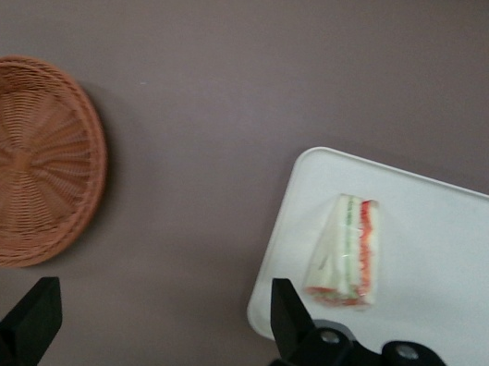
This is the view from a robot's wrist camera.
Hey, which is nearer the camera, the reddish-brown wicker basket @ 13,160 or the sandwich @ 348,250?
The sandwich, by the look of it.
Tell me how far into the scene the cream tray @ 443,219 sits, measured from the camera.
Maybe 449 mm.
